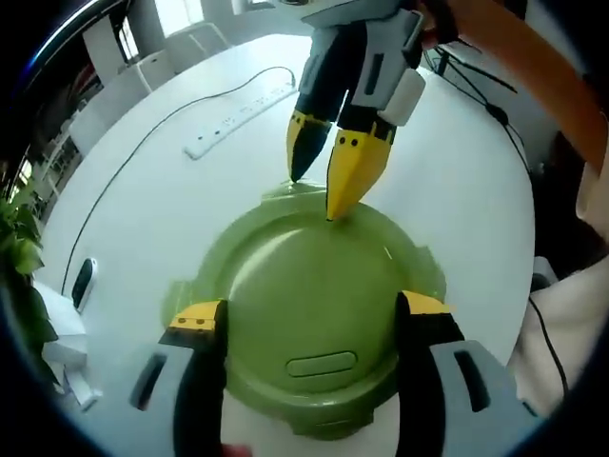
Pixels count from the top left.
Query: How far does the green food storage container located at (314, 318) lie from the point of view of this shot?
Result: 4.2 inches
Query: Tell me whether the white tabletop located at (171, 190) is closer to the camera than the white power strip located at (239, 120). True or false?
Result: true
Query: The spot at (427, 82) vs the spot at (289, 91), which is nearer the lens?
Result: the spot at (289, 91)
Query: Give me the depth of the spot at (430, 104).
Result: 13.6 inches
Query: What is the distance between the camera and the spot at (253, 367)?
Result: 3.6 inches
Query: Which is nearer in depth, the spot at (198, 308) or the spot at (376, 260)?
Result: the spot at (198, 308)
Query: Say the depth of the spot at (270, 166).
Result: 10.2 inches
Query: how far away is the green food storage container located at (314, 318) from the white power strip located at (239, 120)
Result: 13.2 inches
